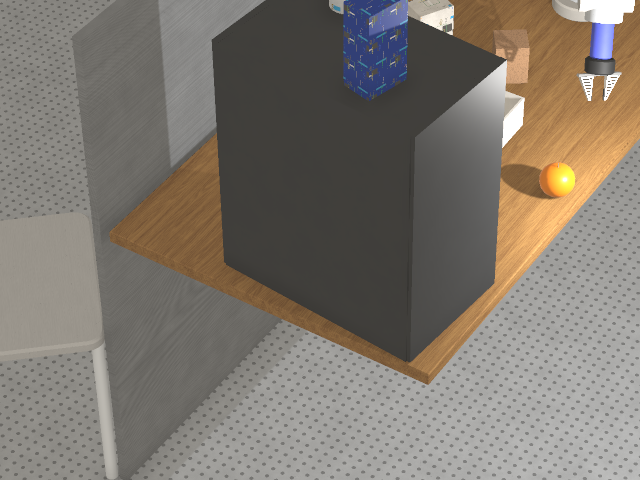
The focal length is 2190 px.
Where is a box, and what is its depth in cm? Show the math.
Pixel: (514, 52)
Edge pixels: (510, 30), (512, 83)
Span in pixels = √((512 - 510)² + (83 - 30)²) = 53 px
True span ≈ 11.7 cm
Distance = focal length · true span / span in pixels = 2190 · 11.7 / 53 = 483.5 cm
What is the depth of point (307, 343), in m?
5.356
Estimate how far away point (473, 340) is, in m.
5.357
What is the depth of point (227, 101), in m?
4.129
